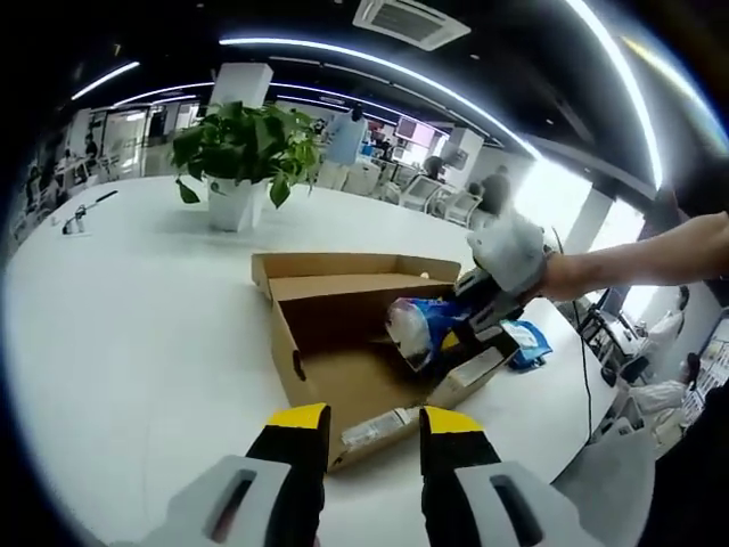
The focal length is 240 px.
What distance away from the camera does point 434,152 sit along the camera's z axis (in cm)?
299.7

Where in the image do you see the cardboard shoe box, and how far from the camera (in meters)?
(342, 370), 0.285 meters

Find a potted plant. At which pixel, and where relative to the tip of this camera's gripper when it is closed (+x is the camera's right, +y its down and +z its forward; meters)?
(242, 154), offset (-0.230, -0.295, 0.197)

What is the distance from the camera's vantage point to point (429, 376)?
12.54 inches

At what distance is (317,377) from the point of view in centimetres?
26.5

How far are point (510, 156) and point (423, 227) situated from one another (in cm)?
505.4

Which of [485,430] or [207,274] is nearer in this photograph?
[485,430]

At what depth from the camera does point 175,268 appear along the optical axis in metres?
0.307

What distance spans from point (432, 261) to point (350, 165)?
8.035ft

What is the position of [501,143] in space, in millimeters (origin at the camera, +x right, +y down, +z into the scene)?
(2858, -3408, 4066)

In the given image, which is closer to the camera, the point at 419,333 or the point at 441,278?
the point at 419,333

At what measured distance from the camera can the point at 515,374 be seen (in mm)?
386

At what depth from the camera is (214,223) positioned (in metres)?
0.437

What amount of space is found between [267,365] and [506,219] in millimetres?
312

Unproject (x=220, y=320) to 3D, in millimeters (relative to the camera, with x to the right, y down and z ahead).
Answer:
(-207, 35, 273)

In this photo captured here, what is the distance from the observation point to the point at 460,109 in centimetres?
345.5

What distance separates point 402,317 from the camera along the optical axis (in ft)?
0.962

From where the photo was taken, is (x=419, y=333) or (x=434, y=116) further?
(x=434, y=116)

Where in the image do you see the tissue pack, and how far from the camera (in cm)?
(419, 325), 27.4 cm

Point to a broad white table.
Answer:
[125,331]

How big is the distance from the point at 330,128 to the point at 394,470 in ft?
9.354
